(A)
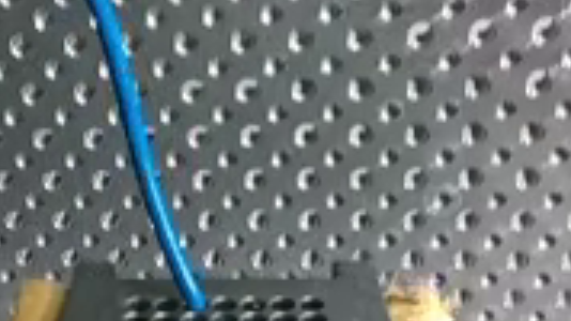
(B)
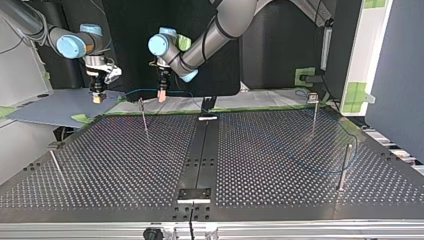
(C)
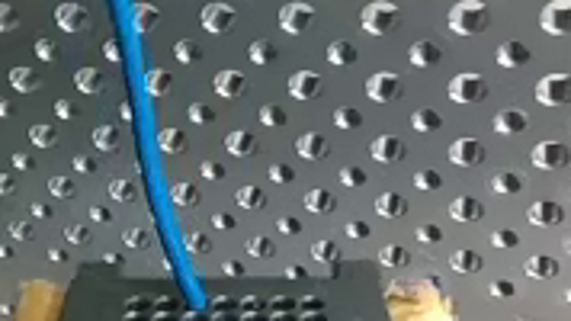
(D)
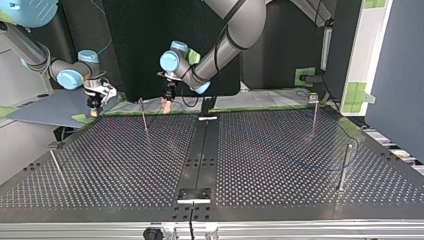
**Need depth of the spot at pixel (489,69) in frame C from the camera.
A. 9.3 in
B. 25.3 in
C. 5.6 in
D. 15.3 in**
A.

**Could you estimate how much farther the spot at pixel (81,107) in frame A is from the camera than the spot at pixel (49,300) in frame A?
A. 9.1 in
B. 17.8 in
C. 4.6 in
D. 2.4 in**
A.

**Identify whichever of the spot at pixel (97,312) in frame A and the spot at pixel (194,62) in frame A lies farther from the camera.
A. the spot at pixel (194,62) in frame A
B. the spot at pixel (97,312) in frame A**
A.

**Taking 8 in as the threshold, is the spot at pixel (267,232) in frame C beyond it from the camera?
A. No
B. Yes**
B.

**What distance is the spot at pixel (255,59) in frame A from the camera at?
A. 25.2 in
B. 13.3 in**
B.

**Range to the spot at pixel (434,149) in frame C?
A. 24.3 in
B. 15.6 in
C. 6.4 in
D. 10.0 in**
D.

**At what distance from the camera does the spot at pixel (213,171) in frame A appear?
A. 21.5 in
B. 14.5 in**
B.

